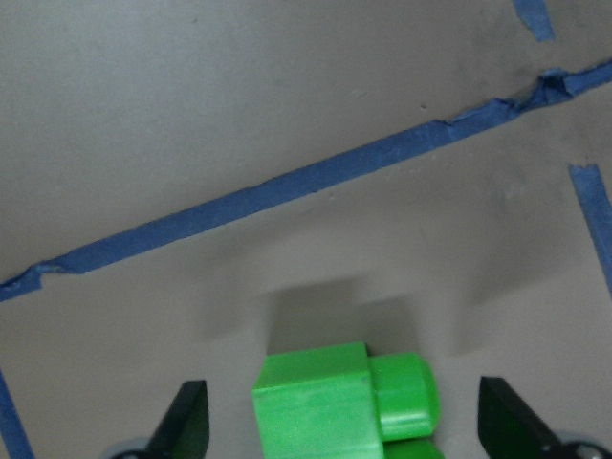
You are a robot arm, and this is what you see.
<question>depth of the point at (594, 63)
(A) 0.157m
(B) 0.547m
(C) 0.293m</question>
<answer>(A)</answer>
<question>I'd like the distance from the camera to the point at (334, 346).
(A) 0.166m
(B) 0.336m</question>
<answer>(A)</answer>
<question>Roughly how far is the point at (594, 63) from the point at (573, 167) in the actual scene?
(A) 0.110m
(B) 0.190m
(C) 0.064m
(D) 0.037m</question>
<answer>(D)</answer>
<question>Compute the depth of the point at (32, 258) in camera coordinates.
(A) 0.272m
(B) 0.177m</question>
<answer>(B)</answer>
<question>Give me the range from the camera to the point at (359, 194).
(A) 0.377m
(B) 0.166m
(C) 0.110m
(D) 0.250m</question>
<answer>(B)</answer>
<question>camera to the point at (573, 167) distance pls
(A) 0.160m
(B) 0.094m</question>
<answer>(A)</answer>
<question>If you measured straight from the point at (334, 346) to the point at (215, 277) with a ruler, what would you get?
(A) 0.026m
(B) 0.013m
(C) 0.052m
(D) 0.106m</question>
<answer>(C)</answer>
